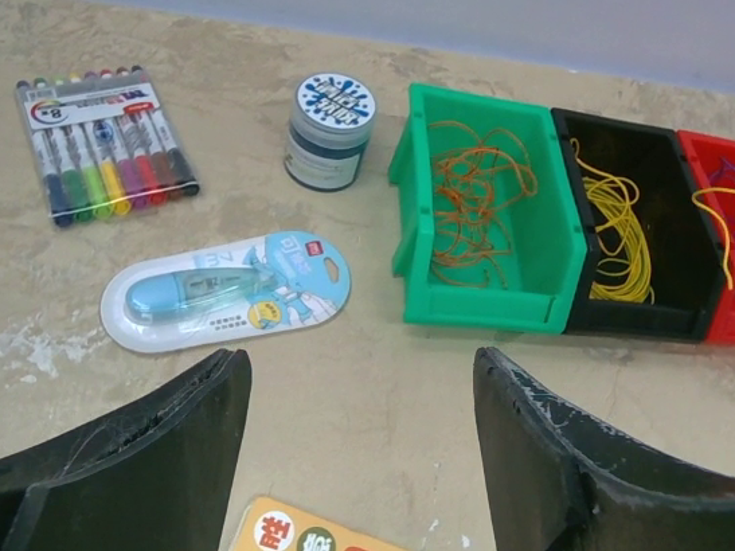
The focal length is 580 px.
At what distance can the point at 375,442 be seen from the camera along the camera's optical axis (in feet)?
1.228

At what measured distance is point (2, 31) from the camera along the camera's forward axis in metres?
0.489

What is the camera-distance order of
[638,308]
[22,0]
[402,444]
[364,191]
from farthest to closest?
[22,0]
[364,191]
[638,308]
[402,444]

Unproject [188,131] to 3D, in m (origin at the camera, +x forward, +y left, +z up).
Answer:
(0.475, 0.146, 0.118)

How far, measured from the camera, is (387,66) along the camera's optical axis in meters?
0.571

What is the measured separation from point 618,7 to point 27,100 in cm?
56.0

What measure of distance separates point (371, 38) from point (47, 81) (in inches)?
11.89

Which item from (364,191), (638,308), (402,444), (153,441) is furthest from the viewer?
(364,191)

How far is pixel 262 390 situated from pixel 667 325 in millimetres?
303

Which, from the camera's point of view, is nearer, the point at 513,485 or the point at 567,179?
the point at 513,485

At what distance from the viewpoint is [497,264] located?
0.465 meters

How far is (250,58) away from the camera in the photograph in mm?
535

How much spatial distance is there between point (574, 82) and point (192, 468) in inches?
24.97

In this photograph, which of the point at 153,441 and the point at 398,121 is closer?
the point at 153,441

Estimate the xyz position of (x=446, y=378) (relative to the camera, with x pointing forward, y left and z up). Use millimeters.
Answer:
(409, -56, -73)

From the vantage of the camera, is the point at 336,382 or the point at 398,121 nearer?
the point at 336,382

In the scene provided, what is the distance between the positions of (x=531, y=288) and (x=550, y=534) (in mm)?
380

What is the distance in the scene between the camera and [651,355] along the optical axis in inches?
17.92

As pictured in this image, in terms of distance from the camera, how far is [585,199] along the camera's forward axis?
41.6 centimetres

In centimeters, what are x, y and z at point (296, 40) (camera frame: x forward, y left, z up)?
(56.2, 6.9, 22.9)

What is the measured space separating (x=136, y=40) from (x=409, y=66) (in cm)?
25.6

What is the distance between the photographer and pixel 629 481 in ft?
0.217

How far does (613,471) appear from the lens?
0.234 feet
